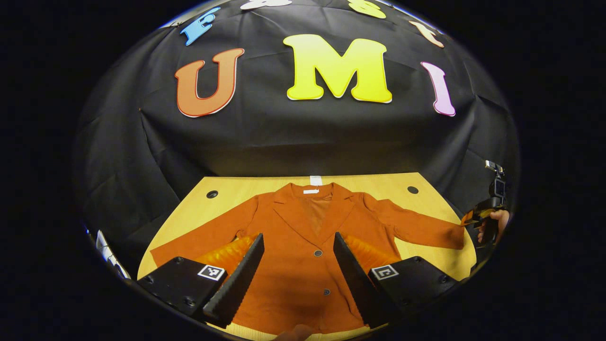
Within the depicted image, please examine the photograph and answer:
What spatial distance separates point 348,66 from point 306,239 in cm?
57.4

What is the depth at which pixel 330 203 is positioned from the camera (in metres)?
0.453

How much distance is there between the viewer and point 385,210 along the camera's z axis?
0.400m

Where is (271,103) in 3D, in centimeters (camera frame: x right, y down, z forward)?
(-8.7, -23.6, 39.6)

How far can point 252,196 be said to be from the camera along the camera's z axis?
504 millimetres

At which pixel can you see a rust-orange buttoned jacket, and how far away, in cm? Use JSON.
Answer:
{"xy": [303, 236], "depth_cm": 35.4}

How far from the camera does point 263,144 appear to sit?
48.4 centimetres

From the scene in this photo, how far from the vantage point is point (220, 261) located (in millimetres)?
78

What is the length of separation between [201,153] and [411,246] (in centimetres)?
80.8

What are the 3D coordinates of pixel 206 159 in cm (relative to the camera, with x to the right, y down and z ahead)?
(-40.0, -6.9, 54.4)

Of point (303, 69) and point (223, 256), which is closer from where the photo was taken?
point (223, 256)

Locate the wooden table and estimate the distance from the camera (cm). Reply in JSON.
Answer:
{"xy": [374, 184], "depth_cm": 52.8}

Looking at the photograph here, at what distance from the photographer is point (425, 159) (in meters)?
0.513

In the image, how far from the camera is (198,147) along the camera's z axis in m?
0.496

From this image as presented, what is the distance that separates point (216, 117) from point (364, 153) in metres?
0.533

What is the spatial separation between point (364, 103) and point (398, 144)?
22.2cm

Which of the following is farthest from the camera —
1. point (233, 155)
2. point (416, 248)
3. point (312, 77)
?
point (233, 155)

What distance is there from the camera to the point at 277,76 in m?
0.357

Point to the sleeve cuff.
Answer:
(450, 234)

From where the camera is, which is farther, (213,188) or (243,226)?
(213,188)
